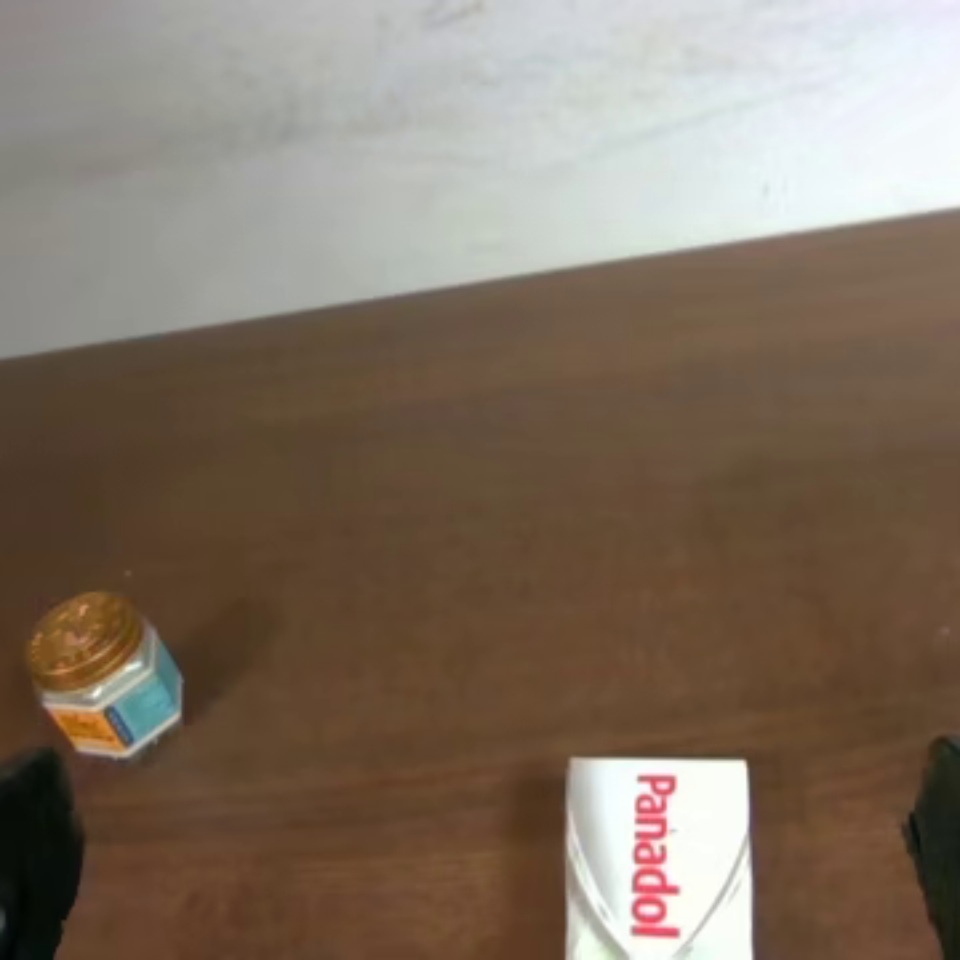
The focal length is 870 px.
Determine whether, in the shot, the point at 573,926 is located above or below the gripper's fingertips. Below
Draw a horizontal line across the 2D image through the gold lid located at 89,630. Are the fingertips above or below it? Below
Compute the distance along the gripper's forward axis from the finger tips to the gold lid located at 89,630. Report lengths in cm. 17.1 centimetres
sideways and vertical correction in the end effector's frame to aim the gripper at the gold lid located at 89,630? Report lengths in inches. Left: 5.6 inches, then down: 4.0 inches
